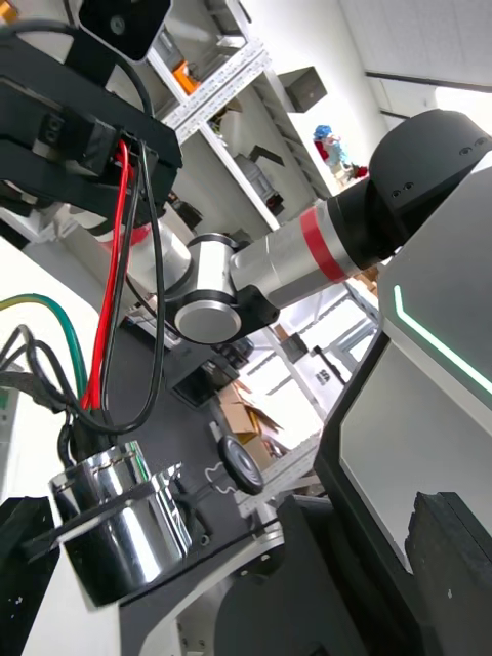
How far off is pixel column 453, row 201 from whoever took this picture? Report lengths in meters. Number only. -> 0.273
How far is pixel column 300, row 37 from me, looking through this camera? Report lengths in meters. Number only. -> 3.755
What distance is pixel column 175, row 151 from the camera at? Report lengths in meters. Number only. -> 0.237
I want to know how far pixel column 298, row 598 is from pixel column 300, row 37. Report lengths in meters. Number only. -> 4.564
Nearer to camera: pixel column 32, row 511, or pixel column 298, row 598? -> pixel column 32, row 511
Is distance camera to pixel column 244, row 580 smaller than 0.2 m? -> No
Does pixel column 433, row 530 sit beyond the 0.04 m mark from the camera? -> Yes
